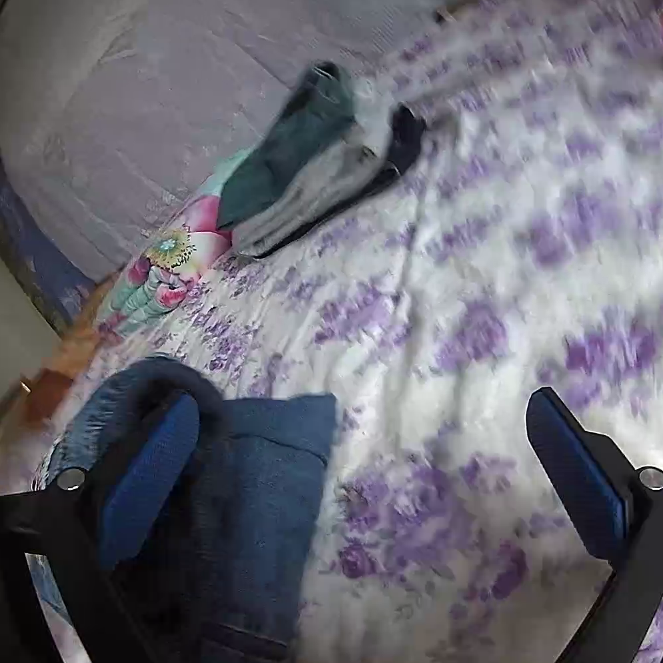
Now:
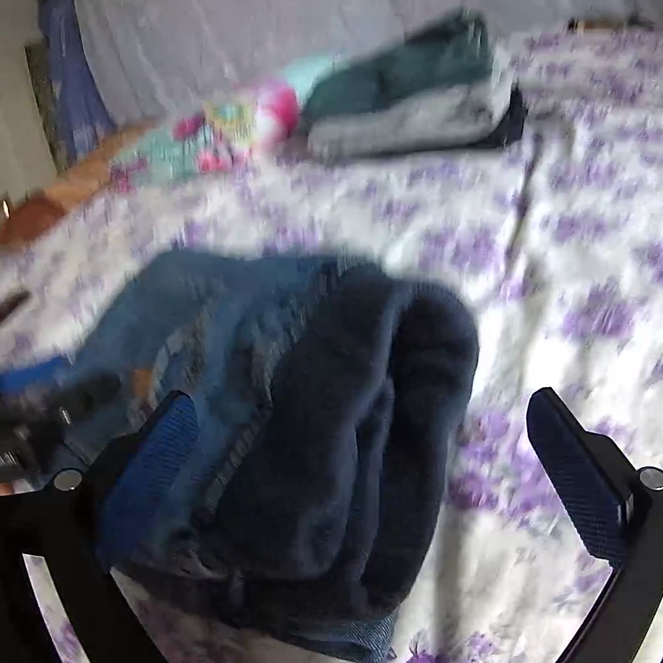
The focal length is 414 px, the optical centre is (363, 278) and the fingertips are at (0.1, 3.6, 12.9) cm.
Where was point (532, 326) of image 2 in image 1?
[405, 376]
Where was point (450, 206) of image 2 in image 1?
[346, 268]
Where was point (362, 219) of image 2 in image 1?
[280, 312]
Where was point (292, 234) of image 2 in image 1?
[233, 346]
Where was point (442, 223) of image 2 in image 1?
[336, 293]
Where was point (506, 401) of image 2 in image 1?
[386, 463]
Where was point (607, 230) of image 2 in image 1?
[488, 227]
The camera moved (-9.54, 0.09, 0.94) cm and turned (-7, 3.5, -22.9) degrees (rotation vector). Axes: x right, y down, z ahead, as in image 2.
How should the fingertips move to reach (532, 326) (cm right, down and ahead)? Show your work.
In image 1: (405, 376)
Lens distortion: small
Without the rotation = (405, 376) rotated by (7, -3.5, 22.9) degrees = (349, 328)
Disparity in x = 349 - 532 = -183 px
Pixels from centre = 349 - 363 = -14 px
Depth = (focal length * move right - pixels from centre * move ahead) / disparity = (414 * (-9.54) - (-14) * 0.94) / (-183) = (-3949.56 - (-13.16)) / (-183) = -3936.4 / (-183) = 21.5 cm
Right of the camera ~ 9.3 cm
Down from the camera ~ 2.7 cm
Offset = (right, down, depth) - fingertips = (9.3, 2.7, 21.5) - (0.1, 3.6, 12.9) = (9.2, -0.9, 8.6) cm
Is that point where the fingertips would close? no
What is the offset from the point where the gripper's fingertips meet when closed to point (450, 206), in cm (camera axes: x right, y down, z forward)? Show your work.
In image 1: (346, 268)
Lens distortion: small
Without the rotation = (346, 268) rotated by (7, -3.5, 22.9) degrees = (336, 207)
Disparity in x = 336 - 450 = -114 px
Pixels from centre = 336 - 363 = -27 px
Depth = (focal length * move right - pixels from centre * move ahead) / disparity = (414 * (-9.54) - (-27) * 0.94) / (-114) = (-3949.56 - (-25.38)) / (-114) = -3924.18 / (-114) = 34.4 cm
Right of the camera ~ 7.4 cm
Down from the camera ~ -6.1 cm
Offset = (right, down, depth) - fingertips = (7.4, -6.1, 34.4) - (0.1, 3.6, 12.9) = (7.3, -9.7, 21.5) cm
Is that point where the fingertips would close? no
